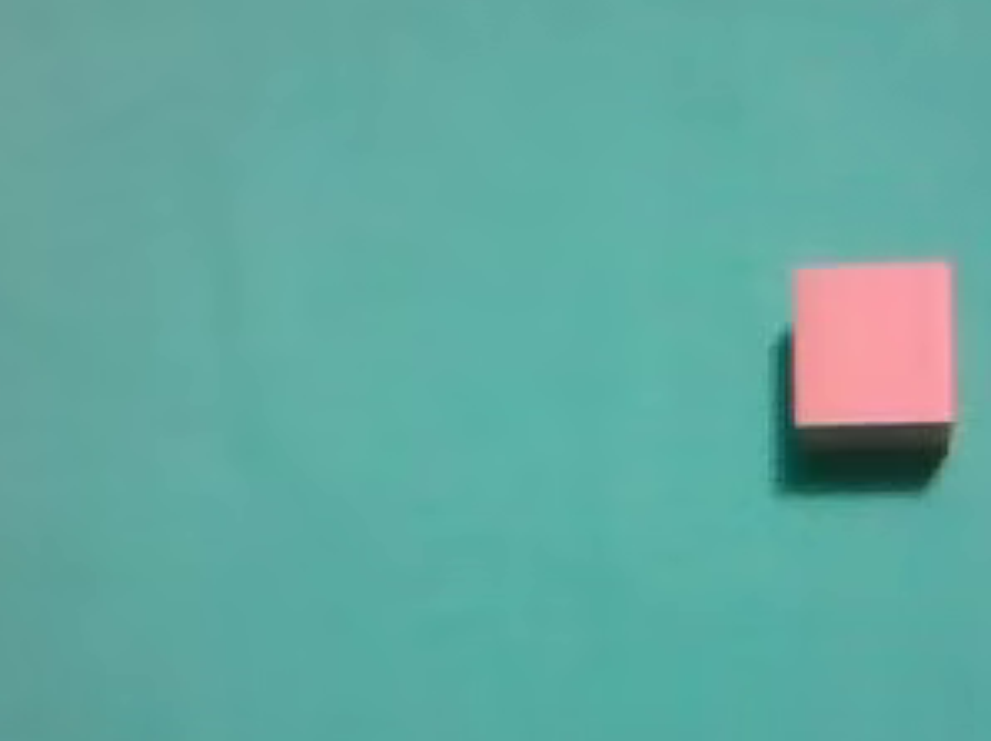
Wider than 50 millimetres? I mean the pink-topped cube near (x=872, y=360). Yes or no?
no
Work out how far the pink-topped cube near (x=872, y=360) is from the camera's viewpoint. I need it in millimetres.
302 millimetres
